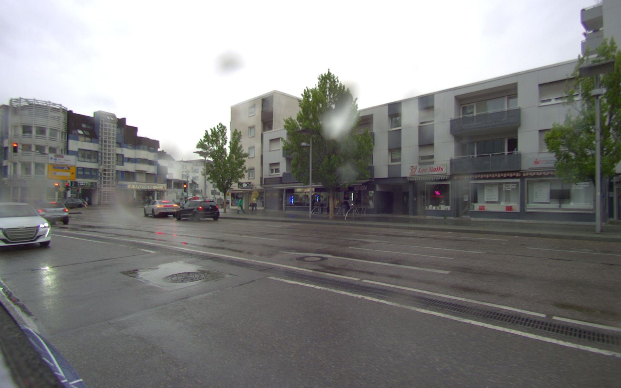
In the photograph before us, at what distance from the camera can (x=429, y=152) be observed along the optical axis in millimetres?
24361

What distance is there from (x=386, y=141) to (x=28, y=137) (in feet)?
209

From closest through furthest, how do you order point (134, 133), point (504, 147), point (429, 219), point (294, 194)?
point (429, 219) → point (504, 147) → point (294, 194) → point (134, 133)

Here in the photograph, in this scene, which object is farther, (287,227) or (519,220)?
(519,220)

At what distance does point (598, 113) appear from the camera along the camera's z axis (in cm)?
1315

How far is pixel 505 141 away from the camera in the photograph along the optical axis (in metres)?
21.7

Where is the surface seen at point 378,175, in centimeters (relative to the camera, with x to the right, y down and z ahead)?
(617, -145, 2720)

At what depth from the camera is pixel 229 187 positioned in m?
35.6

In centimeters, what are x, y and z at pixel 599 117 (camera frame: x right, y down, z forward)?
(1117, -278, 1225)

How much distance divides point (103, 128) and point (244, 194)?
129 ft

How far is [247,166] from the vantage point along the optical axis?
43.6 meters

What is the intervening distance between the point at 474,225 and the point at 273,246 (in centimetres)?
1723

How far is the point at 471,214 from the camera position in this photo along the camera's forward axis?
80.3ft

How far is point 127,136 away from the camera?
69.2 meters

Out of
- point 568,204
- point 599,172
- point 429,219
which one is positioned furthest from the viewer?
point 429,219

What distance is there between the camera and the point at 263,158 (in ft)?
137

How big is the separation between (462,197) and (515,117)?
6.40 m

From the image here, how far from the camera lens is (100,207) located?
63.1 meters

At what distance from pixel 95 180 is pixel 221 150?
4433cm

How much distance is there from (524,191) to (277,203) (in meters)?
23.5

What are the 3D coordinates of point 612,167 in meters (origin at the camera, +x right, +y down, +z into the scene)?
(12.50, -0.99, 13.17)

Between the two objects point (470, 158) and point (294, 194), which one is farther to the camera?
point (294, 194)
